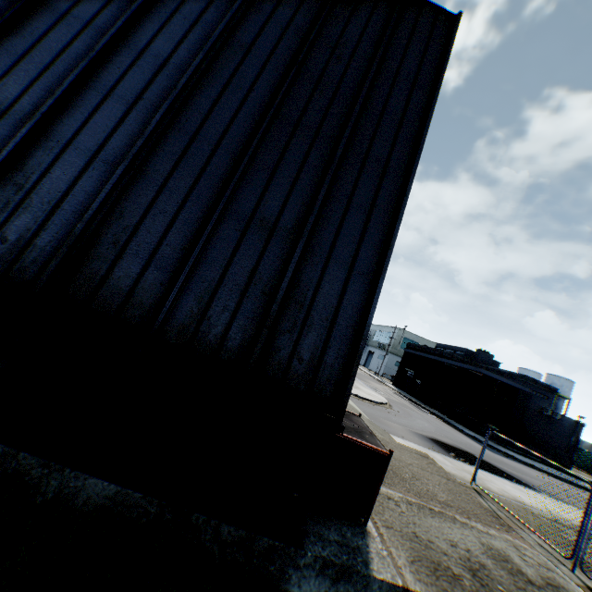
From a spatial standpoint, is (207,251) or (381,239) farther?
(381,239)

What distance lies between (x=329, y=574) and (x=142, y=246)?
5.02 metres

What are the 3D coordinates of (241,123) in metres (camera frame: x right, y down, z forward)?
(-0.95, -3.04, 5.21)

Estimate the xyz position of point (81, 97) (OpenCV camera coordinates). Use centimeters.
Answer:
(-345, -320, 477)

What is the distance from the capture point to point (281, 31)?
19.6ft

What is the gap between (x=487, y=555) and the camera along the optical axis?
5398mm

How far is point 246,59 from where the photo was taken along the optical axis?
5.61 meters

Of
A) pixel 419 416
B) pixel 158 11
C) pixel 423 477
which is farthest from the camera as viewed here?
pixel 419 416

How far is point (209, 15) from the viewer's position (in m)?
5.72

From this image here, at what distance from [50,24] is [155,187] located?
353 centimetres

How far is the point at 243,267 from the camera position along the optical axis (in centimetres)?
454

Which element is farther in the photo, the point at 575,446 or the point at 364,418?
the point at 575,446

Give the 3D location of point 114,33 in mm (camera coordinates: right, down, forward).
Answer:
(-3111, -4489, 5066)

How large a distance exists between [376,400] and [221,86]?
72.8 ft

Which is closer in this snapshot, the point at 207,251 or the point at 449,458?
the point at 207,251

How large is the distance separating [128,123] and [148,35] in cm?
196

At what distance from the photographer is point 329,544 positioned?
3.97 metres

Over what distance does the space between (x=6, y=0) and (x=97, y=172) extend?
11.9ft

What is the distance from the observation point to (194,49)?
17.9ft

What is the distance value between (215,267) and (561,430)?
133 feet

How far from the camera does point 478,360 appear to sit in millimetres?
37969

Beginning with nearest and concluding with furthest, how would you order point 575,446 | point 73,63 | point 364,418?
1. point 73,63
2. point 364,418
3. point 575,446

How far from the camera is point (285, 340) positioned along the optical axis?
4367 mm
